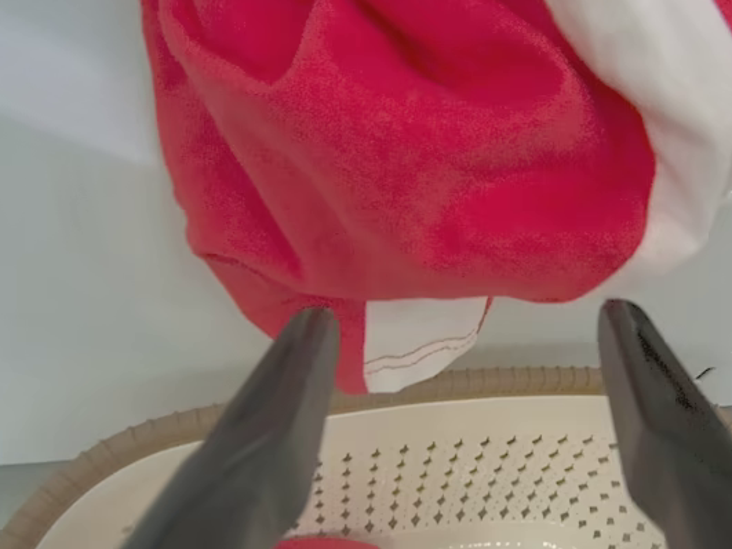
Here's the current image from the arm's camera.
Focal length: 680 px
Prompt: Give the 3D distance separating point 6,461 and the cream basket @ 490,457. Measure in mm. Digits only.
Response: 210

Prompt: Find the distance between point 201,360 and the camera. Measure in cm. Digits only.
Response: 26.2

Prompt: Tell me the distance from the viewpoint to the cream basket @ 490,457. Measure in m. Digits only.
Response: 0.295

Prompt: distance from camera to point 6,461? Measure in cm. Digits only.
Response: 32.9

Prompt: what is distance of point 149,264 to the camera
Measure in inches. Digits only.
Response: 8.0

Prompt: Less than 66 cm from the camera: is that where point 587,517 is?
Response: yes

